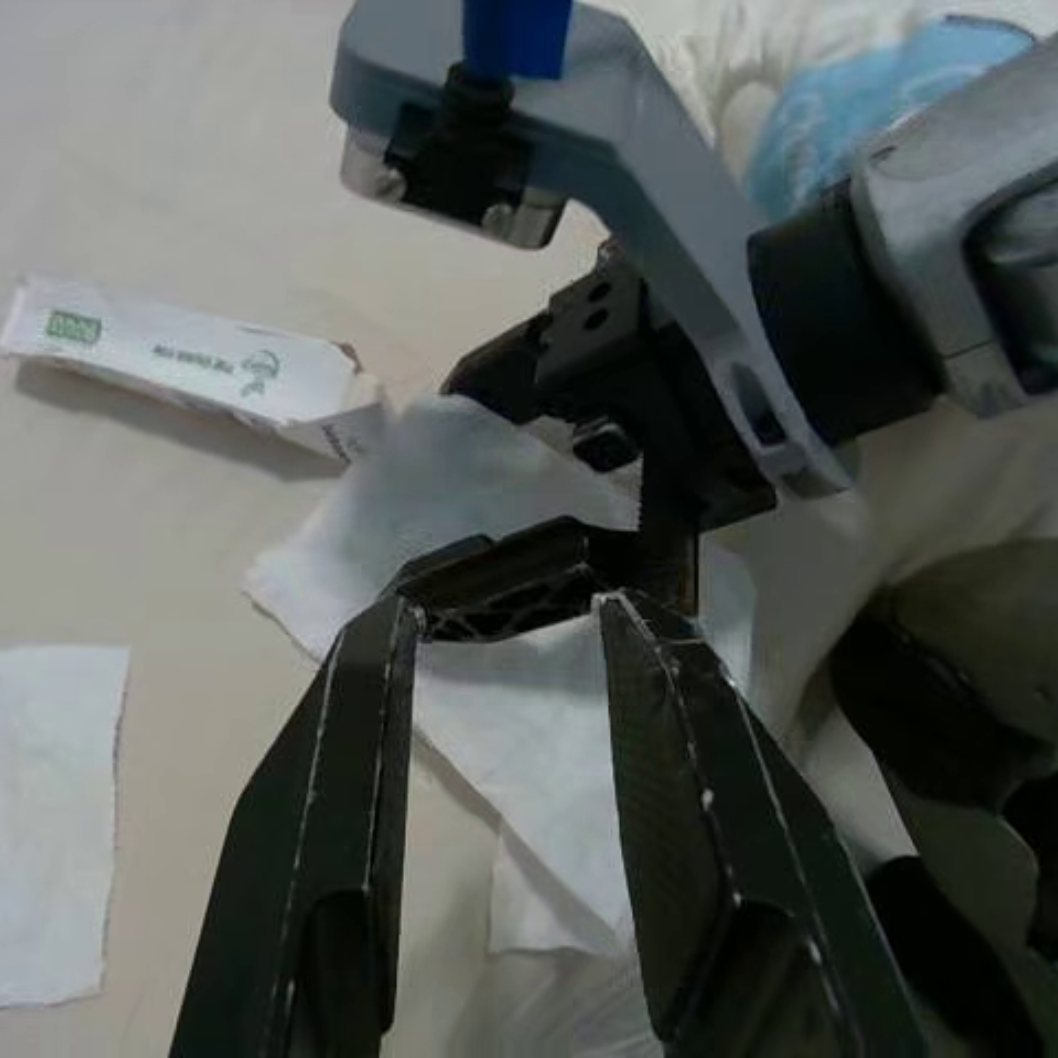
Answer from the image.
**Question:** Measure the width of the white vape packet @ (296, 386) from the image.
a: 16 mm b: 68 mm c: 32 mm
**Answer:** c

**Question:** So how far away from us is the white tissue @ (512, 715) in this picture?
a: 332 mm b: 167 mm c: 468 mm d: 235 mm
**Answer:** d

